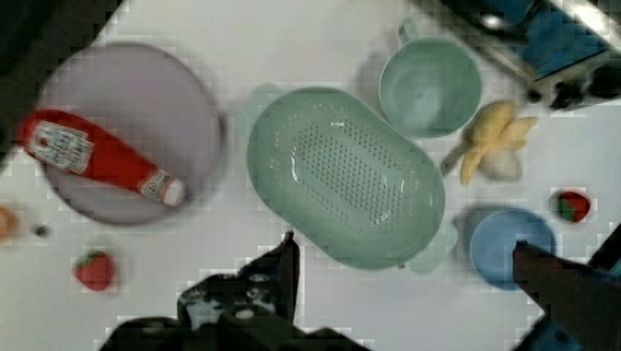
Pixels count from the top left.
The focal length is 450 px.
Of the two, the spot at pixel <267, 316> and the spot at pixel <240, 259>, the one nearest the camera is the spot at pixel <267, 316>.
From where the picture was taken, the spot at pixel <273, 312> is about 0.104 metres away.
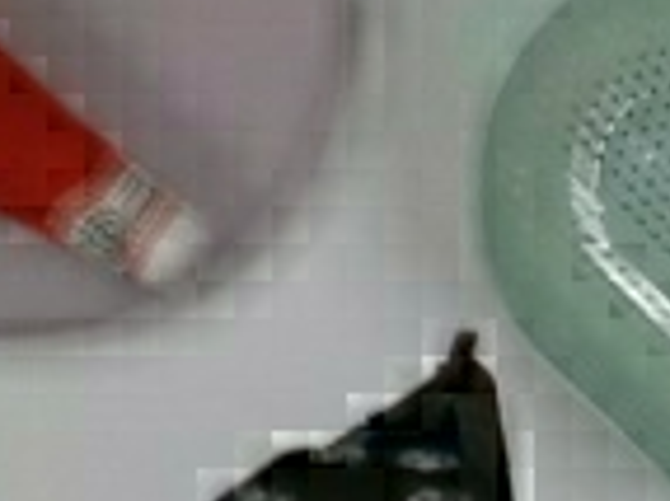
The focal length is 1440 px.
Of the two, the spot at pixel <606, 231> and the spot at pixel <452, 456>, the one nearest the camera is the spot at pixel <452, 456>.
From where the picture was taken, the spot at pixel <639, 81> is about 0.542 metres away.
